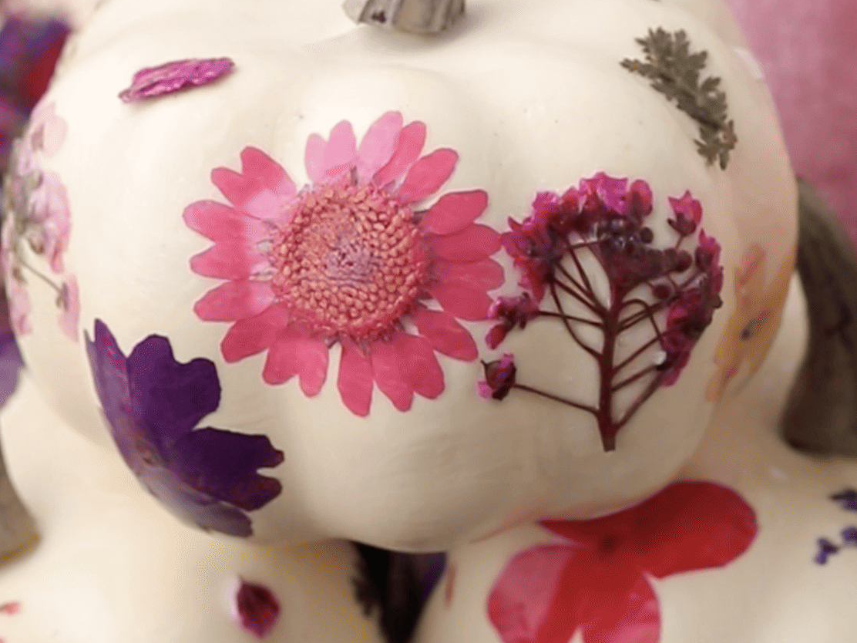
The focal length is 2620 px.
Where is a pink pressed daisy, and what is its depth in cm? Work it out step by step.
Pixel: (348, 264)
Endpoints: (186, 222), (498, 283)
Size in pixels = √((498 − 186)² + (283 − 222)²) = 318 px
Real size ≈ 3.4 cm
Distance from the camera = focal length × real size / size in pixels = 2620 × 3.4 / 318 = 28.0 cm
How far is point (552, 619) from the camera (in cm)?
32.3
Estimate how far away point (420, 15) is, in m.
0.300
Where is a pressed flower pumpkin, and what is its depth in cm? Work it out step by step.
Pixel: (408, 211)
Endpoints: (10, 217), (793, 199)
Size in pixels = √((793 − 10)² + (217 − 199)²) = 783 px
Real size ≈ 8.6 cm
Distance from the camera = focal length × real size / size in pixels = 2620 × 8.6 / 783 = 28.8 cm
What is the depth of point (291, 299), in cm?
28.4
